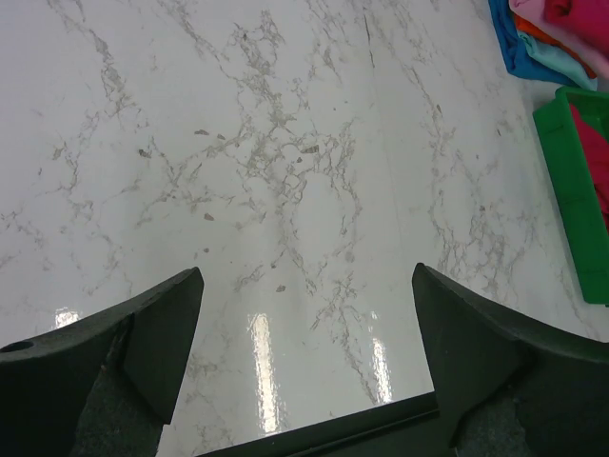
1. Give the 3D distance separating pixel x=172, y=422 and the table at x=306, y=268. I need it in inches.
7.6 in or so.
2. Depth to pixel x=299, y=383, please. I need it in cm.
37.9 cm or so.
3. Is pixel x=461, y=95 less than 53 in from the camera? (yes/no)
yes
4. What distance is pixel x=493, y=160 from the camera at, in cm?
58.6 cm.
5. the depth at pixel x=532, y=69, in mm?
655 mm.
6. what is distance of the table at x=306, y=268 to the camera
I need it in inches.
It's roughly 16.1 in from the lens.
